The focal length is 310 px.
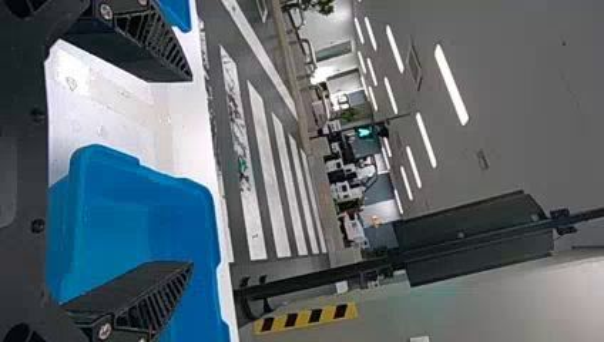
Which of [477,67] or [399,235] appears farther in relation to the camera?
[477,67]

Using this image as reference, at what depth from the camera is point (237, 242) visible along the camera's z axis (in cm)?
245.3

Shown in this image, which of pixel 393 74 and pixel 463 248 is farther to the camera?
pixel 393 74

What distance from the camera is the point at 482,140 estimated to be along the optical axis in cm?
398.5

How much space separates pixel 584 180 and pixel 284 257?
9.299 feet

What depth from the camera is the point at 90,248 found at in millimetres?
353

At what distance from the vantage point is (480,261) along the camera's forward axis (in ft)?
5.088

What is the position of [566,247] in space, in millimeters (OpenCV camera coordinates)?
(2322, 696, 2746)

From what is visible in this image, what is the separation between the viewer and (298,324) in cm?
226.2

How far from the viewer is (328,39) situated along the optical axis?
26.349 ft

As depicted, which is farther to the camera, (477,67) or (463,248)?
(477,67)

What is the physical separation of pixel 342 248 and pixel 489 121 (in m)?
4.556

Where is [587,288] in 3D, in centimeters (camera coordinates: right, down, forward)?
(174.8, 74.1, 191.7)

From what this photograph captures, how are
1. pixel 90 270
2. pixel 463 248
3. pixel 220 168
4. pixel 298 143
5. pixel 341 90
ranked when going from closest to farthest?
pixel 90 270 → pixel 463 248 → pixel 220 168 → pixel 298 143 → pixel 341 90

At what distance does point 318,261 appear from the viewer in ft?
17.450

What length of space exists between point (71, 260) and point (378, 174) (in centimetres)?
934.0

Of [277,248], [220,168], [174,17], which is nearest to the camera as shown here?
[174,17]

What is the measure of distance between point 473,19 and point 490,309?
298.2 cm

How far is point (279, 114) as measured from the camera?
535.7cm

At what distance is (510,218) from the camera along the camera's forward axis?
1520 millimetres

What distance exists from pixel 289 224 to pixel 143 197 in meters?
3.788

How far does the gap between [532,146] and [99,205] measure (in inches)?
139.09

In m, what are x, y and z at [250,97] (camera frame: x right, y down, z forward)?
(-0.710, -0.901, 3.866)
